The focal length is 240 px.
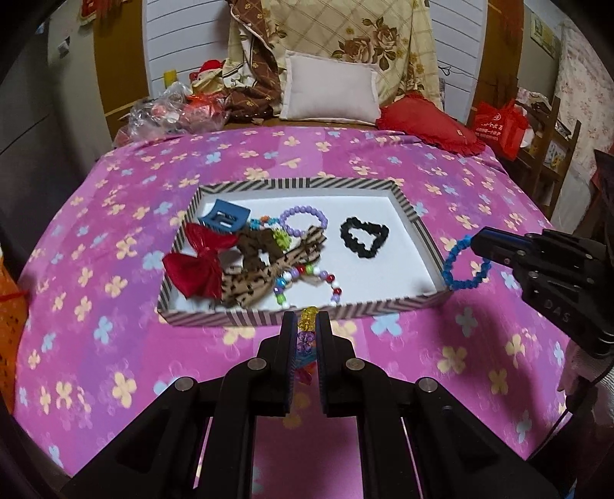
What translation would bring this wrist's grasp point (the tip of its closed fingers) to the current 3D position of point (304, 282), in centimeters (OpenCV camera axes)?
(-0.3, -0.6, 14.5)

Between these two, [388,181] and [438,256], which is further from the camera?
[388,181]

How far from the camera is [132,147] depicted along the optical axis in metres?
0.566

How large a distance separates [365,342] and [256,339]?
4.45 inches

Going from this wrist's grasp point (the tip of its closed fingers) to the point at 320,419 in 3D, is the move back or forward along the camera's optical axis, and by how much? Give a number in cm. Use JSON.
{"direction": "forward", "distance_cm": 4.8}

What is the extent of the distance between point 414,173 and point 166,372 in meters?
0.580

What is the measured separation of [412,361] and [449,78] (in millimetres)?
1401

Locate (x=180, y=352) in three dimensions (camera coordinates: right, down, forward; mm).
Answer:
(-134, 101, 210)

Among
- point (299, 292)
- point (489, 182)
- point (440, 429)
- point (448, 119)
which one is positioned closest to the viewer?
point (440, 429)

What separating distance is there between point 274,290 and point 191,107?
2.781ft

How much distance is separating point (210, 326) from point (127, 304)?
0.436 ft

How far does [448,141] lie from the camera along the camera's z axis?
630 millimetres

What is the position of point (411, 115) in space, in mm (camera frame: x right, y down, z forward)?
(385, -528, 697)

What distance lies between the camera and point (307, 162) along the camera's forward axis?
45.4cm

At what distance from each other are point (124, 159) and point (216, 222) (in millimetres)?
530

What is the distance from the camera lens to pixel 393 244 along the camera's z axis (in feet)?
1.063

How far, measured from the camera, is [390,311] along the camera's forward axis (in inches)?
9.57

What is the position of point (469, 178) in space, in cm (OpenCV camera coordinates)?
(44.6, -21.9, 51.0)

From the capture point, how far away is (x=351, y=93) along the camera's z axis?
0.771 m

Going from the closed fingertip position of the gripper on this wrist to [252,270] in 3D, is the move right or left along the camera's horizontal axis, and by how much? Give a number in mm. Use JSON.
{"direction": "left", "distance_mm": 56}

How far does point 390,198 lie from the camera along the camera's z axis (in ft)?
1.275

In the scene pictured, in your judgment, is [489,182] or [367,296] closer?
[367,296]

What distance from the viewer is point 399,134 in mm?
626

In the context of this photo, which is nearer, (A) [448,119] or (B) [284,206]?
(B) [284,206]

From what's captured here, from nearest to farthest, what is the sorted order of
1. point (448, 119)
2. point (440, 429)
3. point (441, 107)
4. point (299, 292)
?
1. point (440, 429)
2. point (299, 292)
3. point (448, 119)
4. point (441, 107)

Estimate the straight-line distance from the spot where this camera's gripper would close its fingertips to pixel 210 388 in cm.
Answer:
7.1

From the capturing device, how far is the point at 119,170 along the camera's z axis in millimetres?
464
